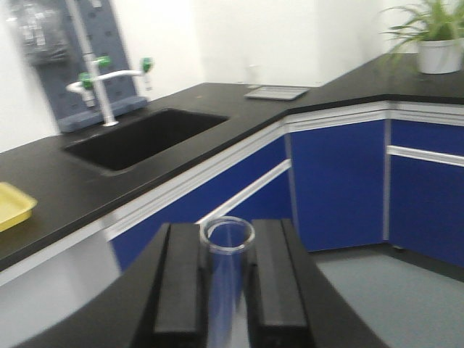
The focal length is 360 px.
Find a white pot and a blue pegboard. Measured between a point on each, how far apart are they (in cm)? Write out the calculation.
White pot: pixel (438, 57), depth ≈ 138.7 cm
Blue pegboard: pixel (73, 115), depth ≈ 146.0 cm
Offset in the image plane ≈ 145.2 cm
Depth offset = 146.0 − 138.7 = 7.3 cm
Straight-line distance = √(offset in the image plane² + depth offset²) = √(145.2² + 7.3²) = 145.4 cm
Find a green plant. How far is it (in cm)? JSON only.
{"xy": [432, 22], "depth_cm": 136.8}
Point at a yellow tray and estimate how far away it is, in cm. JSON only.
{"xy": [17, 204], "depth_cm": 87.8}
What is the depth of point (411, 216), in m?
1.451
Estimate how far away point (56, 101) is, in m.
1.409
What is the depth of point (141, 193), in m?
0.911
